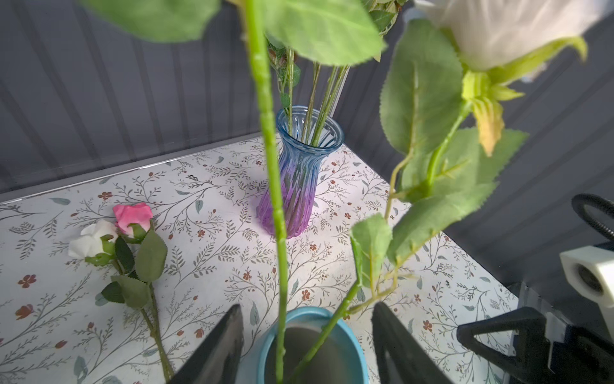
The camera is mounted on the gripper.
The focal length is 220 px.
The correct sideways move for the gripper to avoid the green stem at (340, 311) is to the left.
direction to move the pink rose at (137, 213) to reach the green stem at (340, 311), left or right: right
To place the pink rose at (137, 213) at the vase at (301, 157), the robot would have to move it horizontally to the right in the image.
Pushing the green stem at (340, 311) to the pink rose at (137, 213) moves it, in depth from the camera, farther
Vertical direction in the photo, the pink rose at (137, 213) to the green stem at (340, 311): down.
the green stem at (340, 311) is the destination; in depth from the camera, the vase at (301, 157) goes closer
